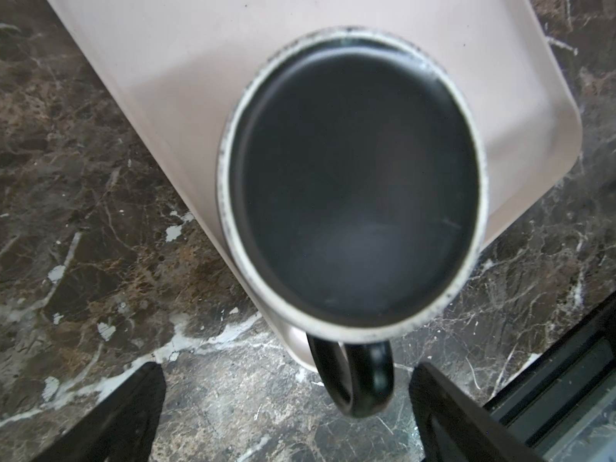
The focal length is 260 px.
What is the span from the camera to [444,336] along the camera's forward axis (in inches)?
7.85

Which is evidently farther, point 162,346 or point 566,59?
point 566,59

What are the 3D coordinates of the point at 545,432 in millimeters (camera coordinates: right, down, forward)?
(189, 151, 223)

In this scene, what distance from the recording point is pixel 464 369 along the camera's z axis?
0.205 meters

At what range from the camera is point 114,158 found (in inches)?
5.43

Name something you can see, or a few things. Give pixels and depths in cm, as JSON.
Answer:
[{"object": "tray", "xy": [168, 80], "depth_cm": 14.4}, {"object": "black mug", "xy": [352, 191], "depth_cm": 7.3}, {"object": "tabletop", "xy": [40, 200], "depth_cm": 12.8}]

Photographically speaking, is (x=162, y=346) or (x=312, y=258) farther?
(x=162, y=346)

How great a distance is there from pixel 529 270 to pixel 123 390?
0.275 meters

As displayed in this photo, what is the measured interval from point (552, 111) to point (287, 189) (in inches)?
10.18

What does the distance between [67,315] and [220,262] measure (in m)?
0.086

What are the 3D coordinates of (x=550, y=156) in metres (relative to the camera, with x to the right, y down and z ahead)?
(0.189, -0.055, 0.220)

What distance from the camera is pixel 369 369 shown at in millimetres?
83

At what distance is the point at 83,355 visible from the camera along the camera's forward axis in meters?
0.134

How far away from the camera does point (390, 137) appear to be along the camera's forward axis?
75 millimetres

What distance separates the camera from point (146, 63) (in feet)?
0.459

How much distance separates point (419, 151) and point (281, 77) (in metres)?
0.043

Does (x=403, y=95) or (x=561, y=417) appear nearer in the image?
(x=403, y=95)

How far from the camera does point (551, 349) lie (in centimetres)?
23.2
